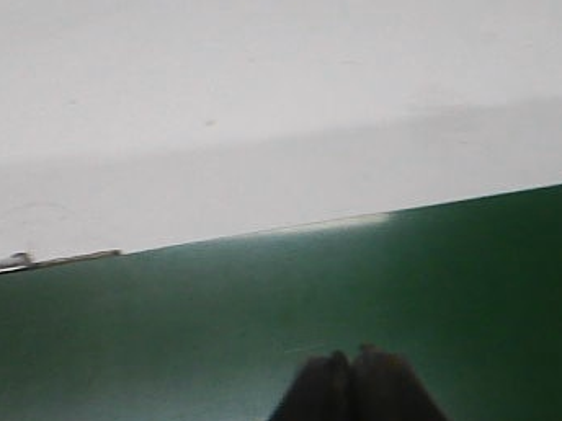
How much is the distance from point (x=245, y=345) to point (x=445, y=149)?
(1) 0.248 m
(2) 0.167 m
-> 2
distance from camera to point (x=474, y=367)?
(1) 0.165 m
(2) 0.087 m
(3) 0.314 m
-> 3
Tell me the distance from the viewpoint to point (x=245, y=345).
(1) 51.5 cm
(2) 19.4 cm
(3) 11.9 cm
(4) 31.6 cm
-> 4
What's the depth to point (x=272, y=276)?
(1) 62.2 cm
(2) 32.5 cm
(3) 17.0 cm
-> 2
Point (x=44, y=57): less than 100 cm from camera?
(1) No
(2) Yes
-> 2
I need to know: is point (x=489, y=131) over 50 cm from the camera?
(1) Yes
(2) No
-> 2
